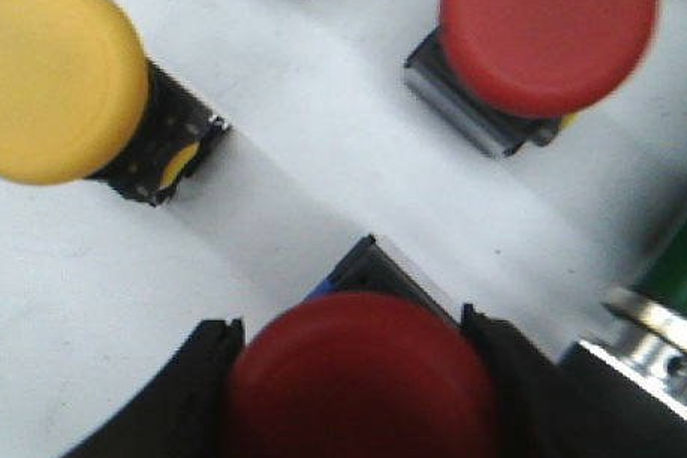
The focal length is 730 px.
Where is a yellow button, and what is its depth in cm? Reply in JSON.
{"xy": [42, 65], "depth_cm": 13.2}
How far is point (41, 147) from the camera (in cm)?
13.2
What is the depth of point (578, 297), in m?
0.202
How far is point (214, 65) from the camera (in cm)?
20.7
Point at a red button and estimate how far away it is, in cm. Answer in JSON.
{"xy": [548, 0], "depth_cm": 12.9}
